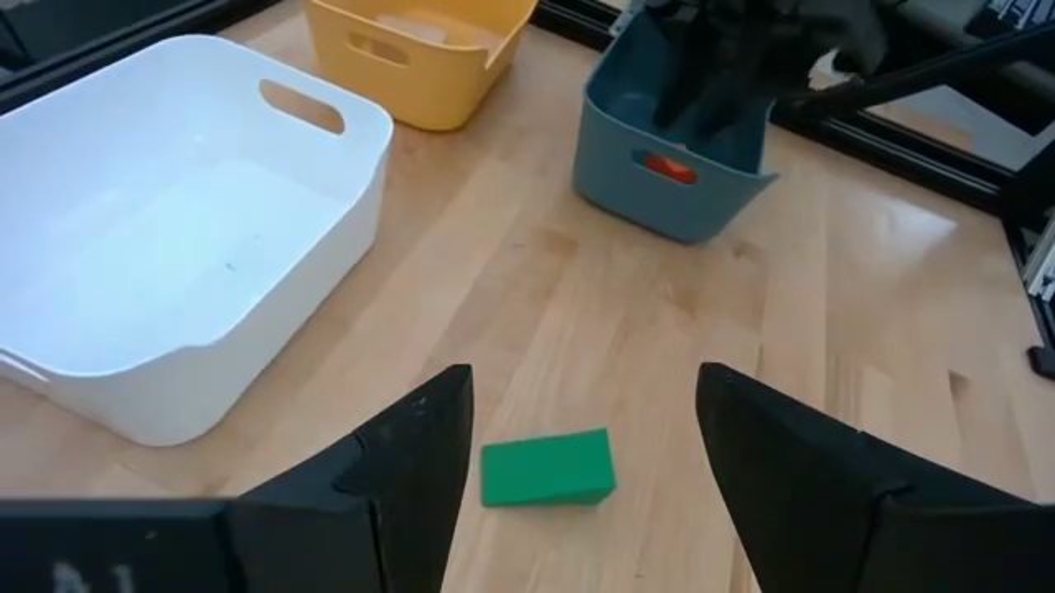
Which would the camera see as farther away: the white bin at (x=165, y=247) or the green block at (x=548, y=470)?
The white bin
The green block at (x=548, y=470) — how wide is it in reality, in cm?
3 centimetres
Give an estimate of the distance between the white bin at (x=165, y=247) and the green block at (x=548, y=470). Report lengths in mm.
244 millimetres
